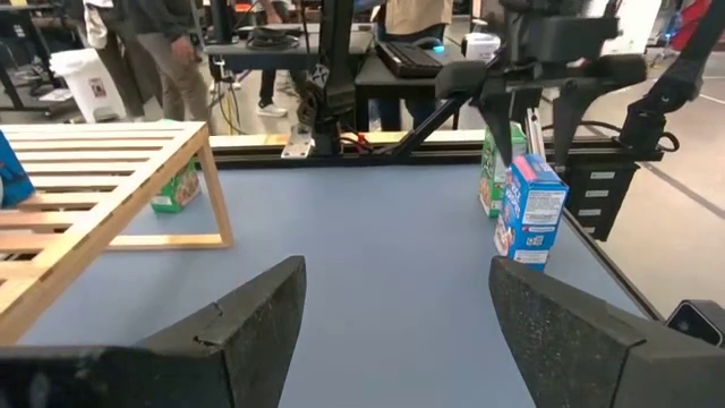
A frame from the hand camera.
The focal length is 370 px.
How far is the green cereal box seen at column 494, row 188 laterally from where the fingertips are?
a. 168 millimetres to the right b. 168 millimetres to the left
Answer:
a
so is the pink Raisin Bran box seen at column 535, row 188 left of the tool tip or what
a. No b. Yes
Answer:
a
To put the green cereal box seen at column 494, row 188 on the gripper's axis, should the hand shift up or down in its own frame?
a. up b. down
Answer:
b
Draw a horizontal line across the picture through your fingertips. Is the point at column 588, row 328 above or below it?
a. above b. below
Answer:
b
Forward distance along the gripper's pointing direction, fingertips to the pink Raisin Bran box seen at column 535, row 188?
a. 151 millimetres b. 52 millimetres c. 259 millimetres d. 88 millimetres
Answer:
c
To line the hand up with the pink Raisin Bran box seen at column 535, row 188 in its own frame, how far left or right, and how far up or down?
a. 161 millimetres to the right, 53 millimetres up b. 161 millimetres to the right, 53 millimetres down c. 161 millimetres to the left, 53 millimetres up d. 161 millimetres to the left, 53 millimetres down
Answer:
b
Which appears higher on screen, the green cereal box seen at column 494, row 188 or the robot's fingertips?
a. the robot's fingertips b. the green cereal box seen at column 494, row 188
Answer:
b
